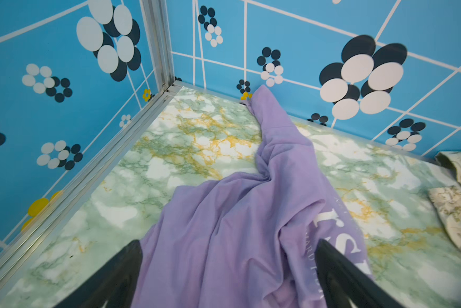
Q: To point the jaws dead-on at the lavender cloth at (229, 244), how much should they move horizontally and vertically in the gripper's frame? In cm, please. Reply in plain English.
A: It's 0.6 centimeters to the right and 12.7 centimeters down in the gripper's frame.
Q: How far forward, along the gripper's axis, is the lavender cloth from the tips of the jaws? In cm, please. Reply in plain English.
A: I'd say 9.6 centimeters.
